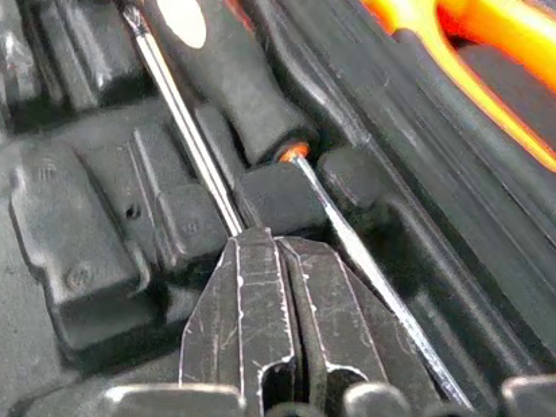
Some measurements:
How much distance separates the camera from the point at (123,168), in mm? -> 134 millimeters.
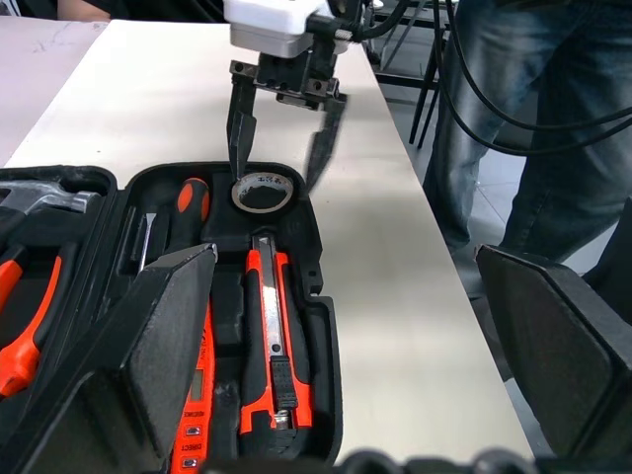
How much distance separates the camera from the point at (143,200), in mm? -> 295 millimeters.
